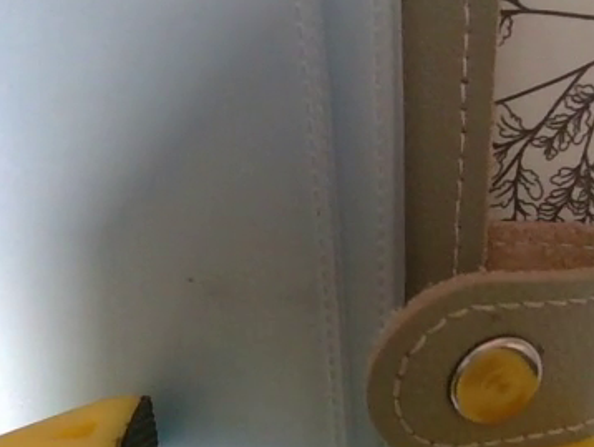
Give me the range from the camera to the point at [332, 246]. Use m. Roughly is fine.
0.09
Give me the range from the camera to the point at [413, 338]. Use m. Roughly is fine.
0.07
Give me the range from the camera to the point at [105, 47]. Use m. Roughly is fine.
0.08
